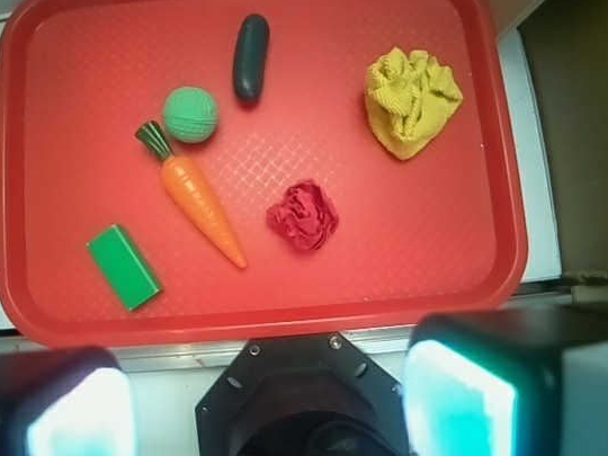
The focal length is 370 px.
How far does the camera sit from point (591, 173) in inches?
11.17

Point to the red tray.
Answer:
(382, 288)

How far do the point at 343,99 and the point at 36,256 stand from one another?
26.9 centimetres

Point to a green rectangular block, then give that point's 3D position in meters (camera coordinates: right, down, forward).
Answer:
(124,267), at (-0.131, 0.029, 0.261)

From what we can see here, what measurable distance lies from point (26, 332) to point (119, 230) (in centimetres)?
10.3

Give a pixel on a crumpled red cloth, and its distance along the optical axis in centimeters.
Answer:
(303, 215), 24.5 centimeters

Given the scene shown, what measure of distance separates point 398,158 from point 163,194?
0.185 metres

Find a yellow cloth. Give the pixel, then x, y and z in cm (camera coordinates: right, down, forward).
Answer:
[413,100], at (7.6, -8.8, 26.3)

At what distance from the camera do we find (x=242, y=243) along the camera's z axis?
279 mm

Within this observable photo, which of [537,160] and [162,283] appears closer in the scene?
[162,283]

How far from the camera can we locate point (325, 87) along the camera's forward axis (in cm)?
30.0

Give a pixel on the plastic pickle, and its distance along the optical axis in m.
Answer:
(251,56), 0.277 m

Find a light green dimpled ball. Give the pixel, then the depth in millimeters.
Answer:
[190, 114], 257 millimeters

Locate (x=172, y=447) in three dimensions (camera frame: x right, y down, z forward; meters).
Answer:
(-0.098, 0.166, 0.262)

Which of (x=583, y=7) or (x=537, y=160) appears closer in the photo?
(x=583, y=7)

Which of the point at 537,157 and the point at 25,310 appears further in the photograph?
the point at 537,157

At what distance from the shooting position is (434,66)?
0.293 m

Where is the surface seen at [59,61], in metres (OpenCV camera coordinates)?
(-0.198, -0.137, 0.279)

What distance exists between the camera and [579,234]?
301 mm

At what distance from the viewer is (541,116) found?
329 mm

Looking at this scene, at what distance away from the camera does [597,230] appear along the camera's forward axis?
28.3 cm

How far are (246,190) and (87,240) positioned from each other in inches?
5.00

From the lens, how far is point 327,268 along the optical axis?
0.285 metres
